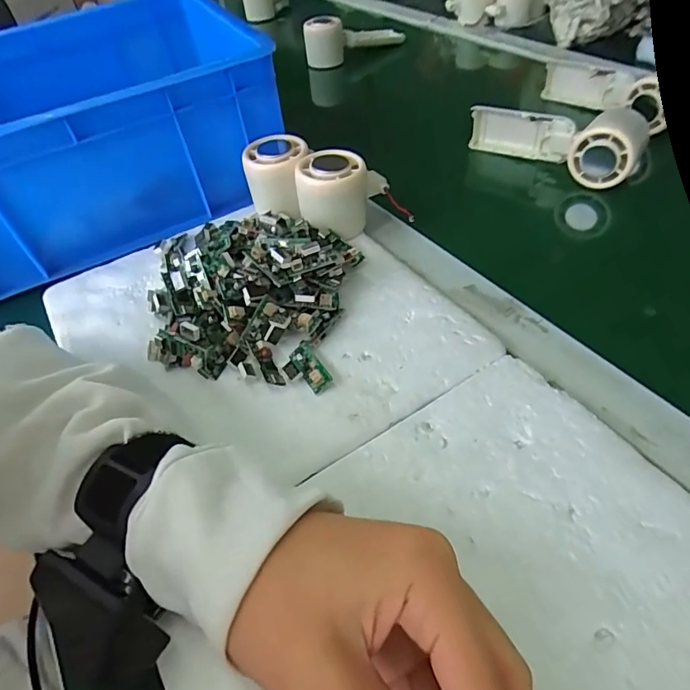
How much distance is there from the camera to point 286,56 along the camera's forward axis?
0.721 metres

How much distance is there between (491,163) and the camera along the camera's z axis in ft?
1.730

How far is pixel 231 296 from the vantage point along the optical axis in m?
0.324

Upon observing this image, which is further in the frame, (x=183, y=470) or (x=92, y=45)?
(x=92, y=45)

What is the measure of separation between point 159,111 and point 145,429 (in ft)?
0.854

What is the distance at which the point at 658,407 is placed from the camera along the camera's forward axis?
11.15 inches

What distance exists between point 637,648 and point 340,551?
0.447ft

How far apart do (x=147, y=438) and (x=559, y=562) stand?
0.195 m

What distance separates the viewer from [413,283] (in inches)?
14.15

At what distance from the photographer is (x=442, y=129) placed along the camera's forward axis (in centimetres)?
80.3

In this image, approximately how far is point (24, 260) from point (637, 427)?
0.462 m

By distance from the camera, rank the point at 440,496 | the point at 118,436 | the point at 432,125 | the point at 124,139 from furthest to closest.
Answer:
1. the point at 432,125
2. the point at 124,139
3. the point at 440,496
4. the point at 118,436

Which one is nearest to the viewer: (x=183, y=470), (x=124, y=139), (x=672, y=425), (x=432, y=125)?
(x=183, y=470)

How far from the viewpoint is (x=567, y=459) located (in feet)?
0.851

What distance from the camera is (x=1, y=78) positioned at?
0.504 meters

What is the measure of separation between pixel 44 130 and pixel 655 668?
45.5 cm

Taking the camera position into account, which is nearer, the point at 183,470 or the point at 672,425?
the point at 183,470

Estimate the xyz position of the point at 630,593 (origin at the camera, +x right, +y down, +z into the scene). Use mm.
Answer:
(124, 108, 214)

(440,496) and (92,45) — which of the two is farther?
(92,45)

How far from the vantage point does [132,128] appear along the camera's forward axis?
1.187 ft

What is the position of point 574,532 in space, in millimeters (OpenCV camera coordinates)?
(109, 89, 234)

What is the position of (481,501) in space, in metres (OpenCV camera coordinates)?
(0.069, 0.079, 0.248)

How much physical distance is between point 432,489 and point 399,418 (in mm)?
49
